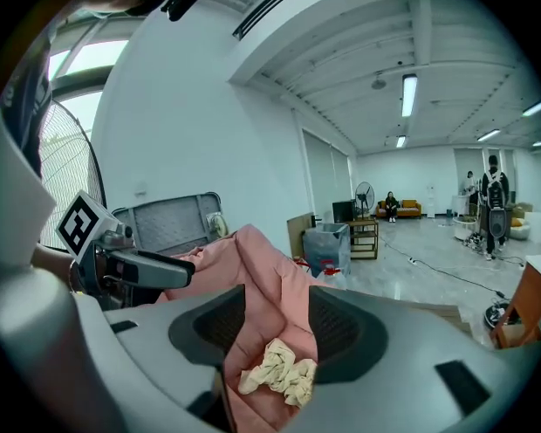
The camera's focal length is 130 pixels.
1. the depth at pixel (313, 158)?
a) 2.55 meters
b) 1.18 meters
a
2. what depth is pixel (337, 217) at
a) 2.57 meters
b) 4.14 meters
a
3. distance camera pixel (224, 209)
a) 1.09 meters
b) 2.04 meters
a
